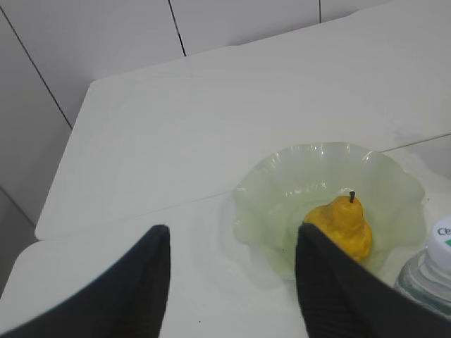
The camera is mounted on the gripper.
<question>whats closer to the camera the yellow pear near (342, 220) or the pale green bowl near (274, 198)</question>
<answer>It looks like the yellow pear is nearer.</answer>
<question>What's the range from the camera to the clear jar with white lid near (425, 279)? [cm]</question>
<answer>Depth: 22.6 cm.</answer>
